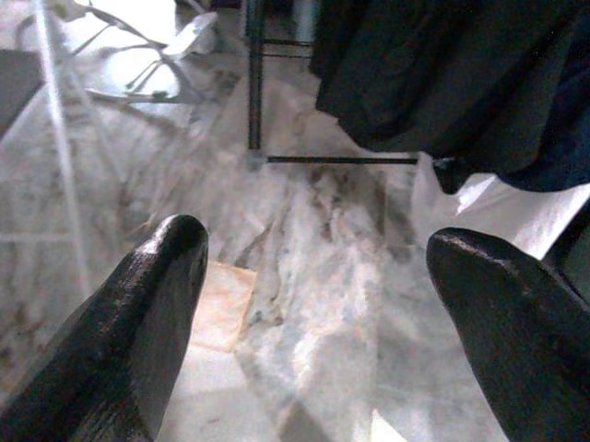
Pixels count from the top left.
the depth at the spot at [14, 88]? Approximately 23.0 in
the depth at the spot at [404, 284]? Approximately 35.7 in
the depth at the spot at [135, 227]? Approximately 35.4 in
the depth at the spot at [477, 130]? Approximately 19.2 in
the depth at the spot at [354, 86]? Approximately 20.5 in
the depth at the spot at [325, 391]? Approximately 28.8 in
